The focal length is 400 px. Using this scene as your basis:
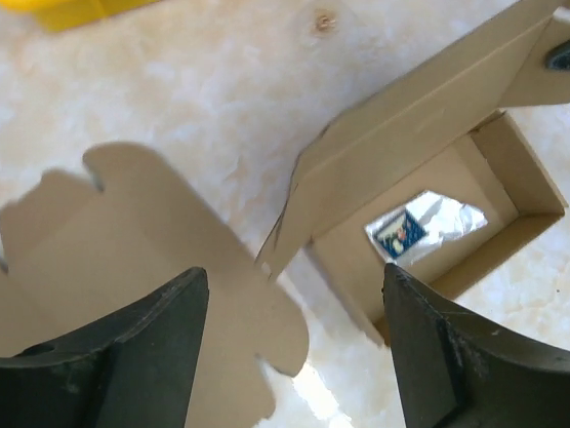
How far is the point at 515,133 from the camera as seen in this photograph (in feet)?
1.05

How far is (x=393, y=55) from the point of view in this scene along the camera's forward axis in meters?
0.37

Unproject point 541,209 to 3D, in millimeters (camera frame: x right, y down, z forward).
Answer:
(219, -3, 335)

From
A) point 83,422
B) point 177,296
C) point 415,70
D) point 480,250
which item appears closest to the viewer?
point 83,422

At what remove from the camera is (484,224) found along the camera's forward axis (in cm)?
35.5

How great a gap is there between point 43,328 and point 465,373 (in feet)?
1.05

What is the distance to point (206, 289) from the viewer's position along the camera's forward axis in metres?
0.15

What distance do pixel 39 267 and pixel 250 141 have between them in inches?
7.58

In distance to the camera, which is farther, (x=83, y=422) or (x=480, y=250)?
(x=480, y=250)

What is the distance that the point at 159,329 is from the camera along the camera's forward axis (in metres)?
0.10

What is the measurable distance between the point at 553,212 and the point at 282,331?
9.61 inches

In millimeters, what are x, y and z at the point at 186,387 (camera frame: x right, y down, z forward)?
(-30, 53, 120)

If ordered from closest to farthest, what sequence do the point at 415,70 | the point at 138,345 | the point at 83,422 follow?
the point at 83,422 → the point at 138,345 → the point at 415,70

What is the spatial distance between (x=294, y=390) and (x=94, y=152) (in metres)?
0.25

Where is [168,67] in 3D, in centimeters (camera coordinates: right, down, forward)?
(-9.9, -12.4, 34.3)

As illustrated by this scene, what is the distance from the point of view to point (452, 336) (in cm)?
8.2

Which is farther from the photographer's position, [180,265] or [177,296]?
[180,265]

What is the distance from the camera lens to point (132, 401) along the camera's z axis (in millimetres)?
82

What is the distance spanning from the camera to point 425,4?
0.38 meters

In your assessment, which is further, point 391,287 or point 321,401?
point 321,401

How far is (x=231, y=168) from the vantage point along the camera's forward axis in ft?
1.11

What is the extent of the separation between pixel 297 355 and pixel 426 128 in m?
0.20

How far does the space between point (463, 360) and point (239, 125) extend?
0.972 feet
